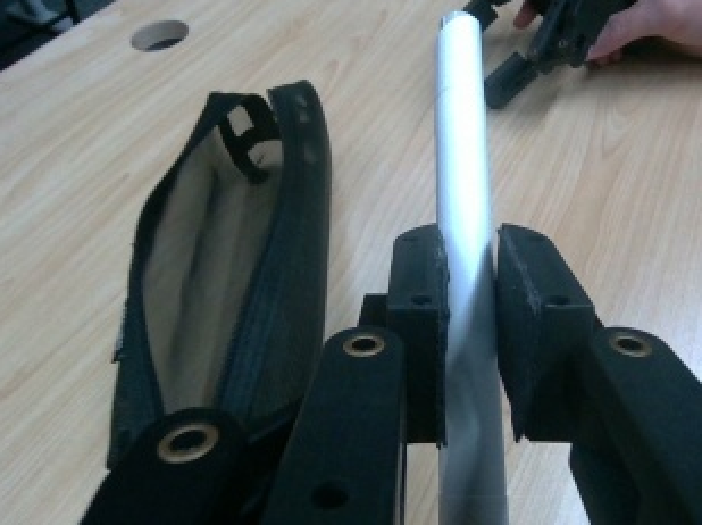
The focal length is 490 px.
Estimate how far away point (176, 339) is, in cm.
25.1
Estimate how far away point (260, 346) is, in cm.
17.5
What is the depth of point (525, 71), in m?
0.323
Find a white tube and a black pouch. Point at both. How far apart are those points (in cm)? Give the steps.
White tube: at (471, 455), depth ~ 8.8 cm
Black pouch: at (201, 337), depth ~ 25.2 cm
Gap in the image plane ~ 12.2 cm
Depth gap = 25.2 - 8.8 = 16.4 cm
Straight-line distance = sqrt(gap in the image plane**2 + depth gap**2) = sqrt(12.2**2 + 16.4**2) = 20.4 cm
